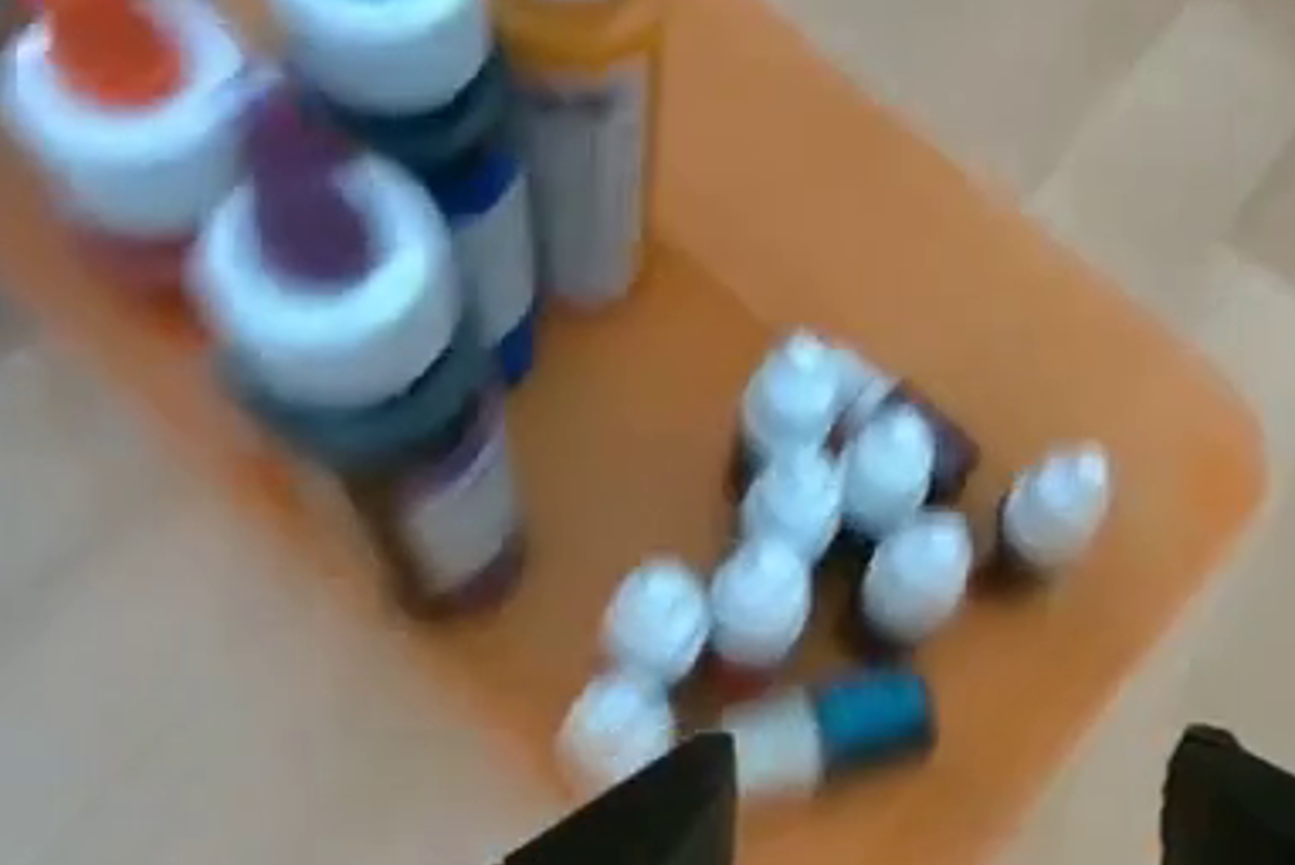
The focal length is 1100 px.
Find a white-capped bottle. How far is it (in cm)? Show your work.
Position in the image: (655, 625)
Opposite edges: (635, 669), (685, 569)
Size in the image = sqrt((685 - 635)**2 + (669 - 569)**2) = 112 px
Actual size ~ 2.0 cm
Distance = focal length * actual size / size in the image = 1100 * 2.0 / 112 = 19.6 cm
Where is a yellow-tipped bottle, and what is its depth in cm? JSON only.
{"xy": [581, 18], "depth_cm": 17.3}
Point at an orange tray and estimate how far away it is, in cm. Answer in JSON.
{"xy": [828, 228], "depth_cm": 27.5}
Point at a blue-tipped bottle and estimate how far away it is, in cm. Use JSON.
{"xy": [384, 25], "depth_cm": 14.8}
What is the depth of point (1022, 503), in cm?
22.6
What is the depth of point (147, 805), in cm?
19.5
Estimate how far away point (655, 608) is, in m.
0.19
